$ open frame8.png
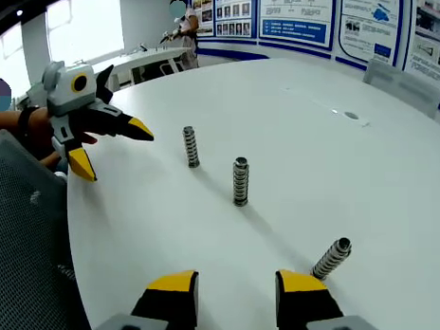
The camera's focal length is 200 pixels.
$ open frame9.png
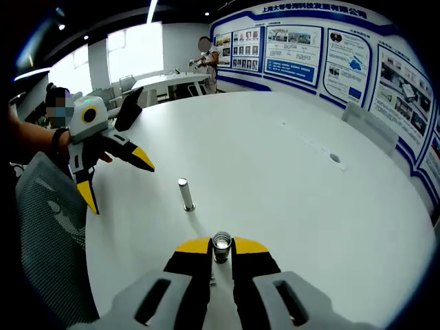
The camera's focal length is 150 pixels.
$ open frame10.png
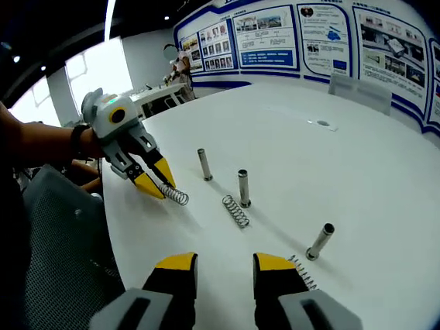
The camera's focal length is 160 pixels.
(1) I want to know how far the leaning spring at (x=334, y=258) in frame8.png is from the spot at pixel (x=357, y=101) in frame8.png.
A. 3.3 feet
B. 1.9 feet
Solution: B
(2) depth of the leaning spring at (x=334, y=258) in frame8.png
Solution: 0.4 feet
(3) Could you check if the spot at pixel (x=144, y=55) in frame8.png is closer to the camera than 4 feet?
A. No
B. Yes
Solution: A
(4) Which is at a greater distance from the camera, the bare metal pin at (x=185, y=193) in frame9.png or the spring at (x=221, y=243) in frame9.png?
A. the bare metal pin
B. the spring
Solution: A
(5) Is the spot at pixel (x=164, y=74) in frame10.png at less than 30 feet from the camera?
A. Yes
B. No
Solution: A
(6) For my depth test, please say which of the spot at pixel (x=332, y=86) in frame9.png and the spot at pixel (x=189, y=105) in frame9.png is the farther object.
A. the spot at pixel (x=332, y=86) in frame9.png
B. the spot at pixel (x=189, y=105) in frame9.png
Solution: A
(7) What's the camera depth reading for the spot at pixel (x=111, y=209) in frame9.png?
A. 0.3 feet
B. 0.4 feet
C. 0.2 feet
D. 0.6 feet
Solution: D
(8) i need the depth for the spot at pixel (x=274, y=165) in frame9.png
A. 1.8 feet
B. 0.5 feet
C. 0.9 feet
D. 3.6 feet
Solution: C
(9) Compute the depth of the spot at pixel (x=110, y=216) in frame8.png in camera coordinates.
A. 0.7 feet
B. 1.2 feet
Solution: A
